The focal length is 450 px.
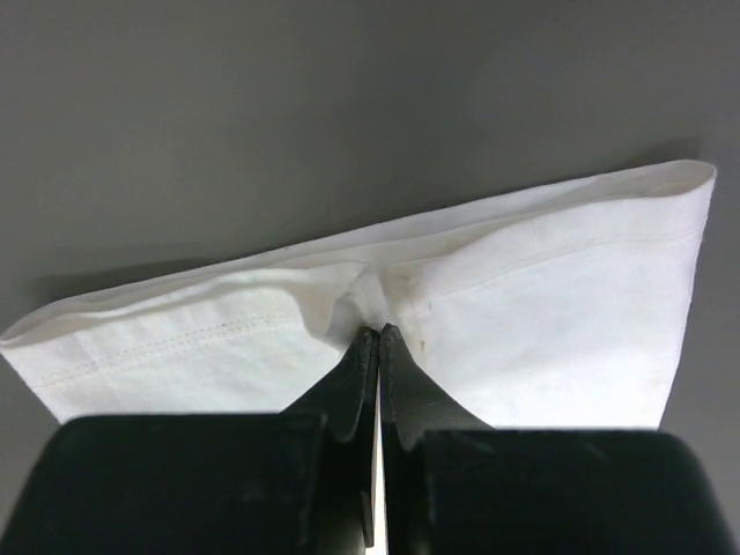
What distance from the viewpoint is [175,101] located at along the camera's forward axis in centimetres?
12.5

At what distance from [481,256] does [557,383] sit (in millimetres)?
80

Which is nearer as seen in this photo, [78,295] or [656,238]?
[78,295]

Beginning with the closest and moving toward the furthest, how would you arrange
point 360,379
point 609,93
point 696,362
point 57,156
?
point 360,379 < point 57,156 < point 609,93 < point 696,362

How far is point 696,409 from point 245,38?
280mm

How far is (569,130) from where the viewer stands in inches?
6.03

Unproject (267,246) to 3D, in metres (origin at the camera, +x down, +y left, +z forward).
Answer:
(-0.010, 0.036, 0.149)

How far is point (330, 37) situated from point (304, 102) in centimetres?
1.9

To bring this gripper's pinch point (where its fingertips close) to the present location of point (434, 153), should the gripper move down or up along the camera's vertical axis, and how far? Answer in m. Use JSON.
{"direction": "up", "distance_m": 0.060}

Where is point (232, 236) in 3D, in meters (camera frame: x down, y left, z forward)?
(-0.013, 0.046, 0.146)

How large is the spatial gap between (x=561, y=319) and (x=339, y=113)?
0.119 metres

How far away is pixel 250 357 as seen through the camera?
0.159 m

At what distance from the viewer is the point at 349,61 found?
130 mm

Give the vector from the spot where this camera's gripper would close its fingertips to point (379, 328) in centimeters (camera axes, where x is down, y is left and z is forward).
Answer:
(-0.1, 0.0, 1.2)

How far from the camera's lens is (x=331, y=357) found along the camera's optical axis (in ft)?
0.543

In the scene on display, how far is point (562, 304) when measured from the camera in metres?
0.180

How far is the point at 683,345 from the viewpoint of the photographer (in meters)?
0.217

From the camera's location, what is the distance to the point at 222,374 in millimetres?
159

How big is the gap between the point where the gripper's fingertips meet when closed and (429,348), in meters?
0.035

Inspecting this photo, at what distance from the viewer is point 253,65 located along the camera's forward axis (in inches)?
4.94

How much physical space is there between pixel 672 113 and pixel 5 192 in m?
0.216

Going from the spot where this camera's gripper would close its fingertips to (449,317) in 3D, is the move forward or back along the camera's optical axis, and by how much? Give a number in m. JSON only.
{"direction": "forward", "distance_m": 0.023}

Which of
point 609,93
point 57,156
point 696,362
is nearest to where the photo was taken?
point 57,156

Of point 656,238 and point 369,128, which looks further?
point 656,238

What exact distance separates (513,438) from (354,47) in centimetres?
12.5

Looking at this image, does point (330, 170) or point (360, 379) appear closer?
point (360, 379)

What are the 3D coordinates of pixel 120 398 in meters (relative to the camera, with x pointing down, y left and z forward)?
(0.041, 0.088, 0.154)
